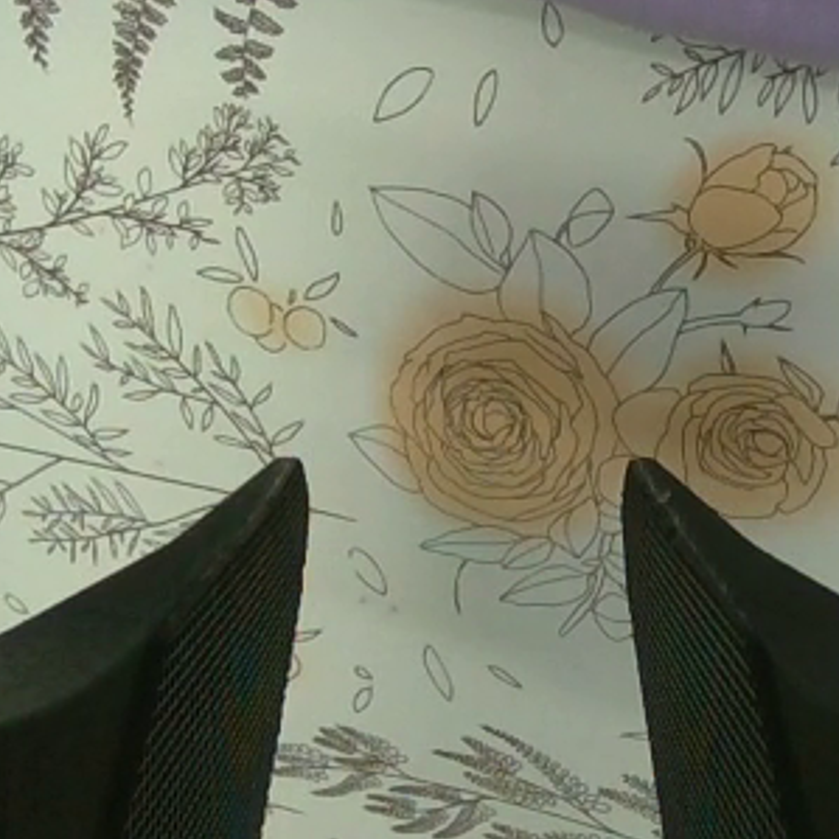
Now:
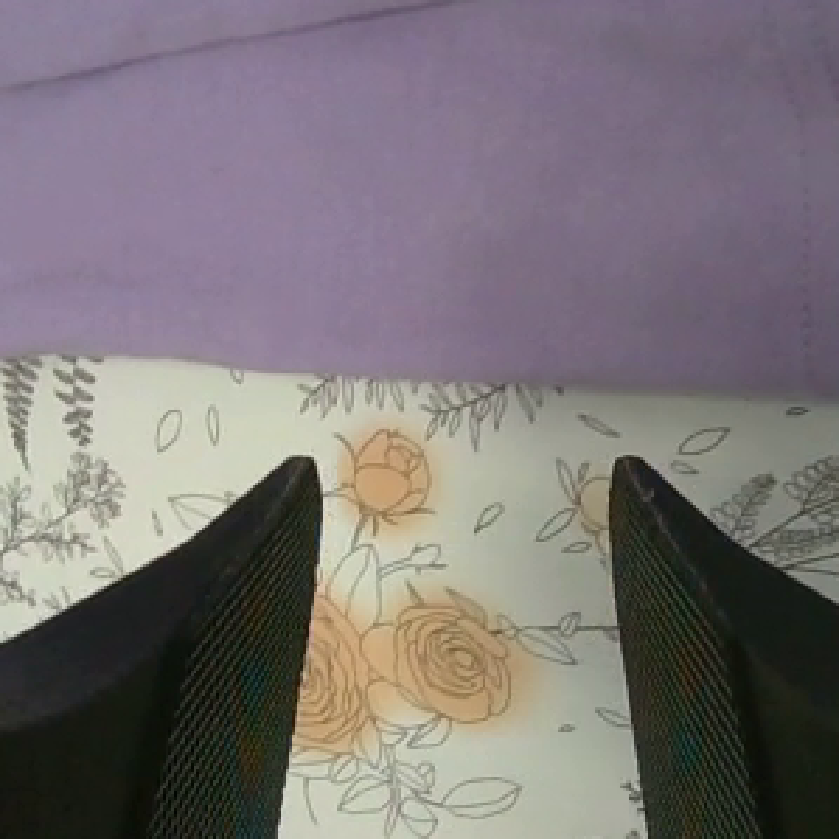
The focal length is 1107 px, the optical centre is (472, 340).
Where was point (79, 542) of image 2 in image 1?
[191, 229]
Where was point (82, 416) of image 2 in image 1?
[253, 54]
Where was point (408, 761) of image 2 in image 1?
hidden
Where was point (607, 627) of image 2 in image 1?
out of view
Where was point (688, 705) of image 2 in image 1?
on the gripper
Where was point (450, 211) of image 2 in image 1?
out of view
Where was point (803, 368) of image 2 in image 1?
out of view
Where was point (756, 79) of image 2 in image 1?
out of view
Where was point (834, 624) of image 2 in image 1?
on the gripper
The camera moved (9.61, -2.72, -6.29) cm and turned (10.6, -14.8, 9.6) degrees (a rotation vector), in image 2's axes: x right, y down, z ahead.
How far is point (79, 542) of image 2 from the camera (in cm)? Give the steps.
Match in image 1: (191, 229)
Lens distortion: small
Without the rotation = (191, 229) rotated by (-10.6, 14.8, -9.6) degrees = (485, 458)
Disparity in x = 485 - 79 = 406 px
Pixels from centre = 485 - 472 = 13 px
Depth = (focal length * move right - pixels from centre * move ahead) / disparity = (1107 * 9.61 - 13 * (-6.29)) / 406 = (10638.27 - (-81.77)) / 406 = 10720.04 / 406 = 26.4 cm
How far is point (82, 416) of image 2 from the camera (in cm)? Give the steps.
Match in image 1: (253, 54)
Lens distortion: small
Without the rotation = (253, 54) rotated by (-10.6, 14.8, -9.6) degrees = (518, 283)
Disparity in x = 518 - 82 = 436 px
Pixels from centre = 518 - 472 = 46 px
Depth = (focal length * move right - pixels from centre * move ahead) / disparity = (1107 * 9.61 - 46 * (-6.29)) / 436 = (10638.27 - (-289.34)) / 436 = 10927.61 / 436 = 25.1 cm
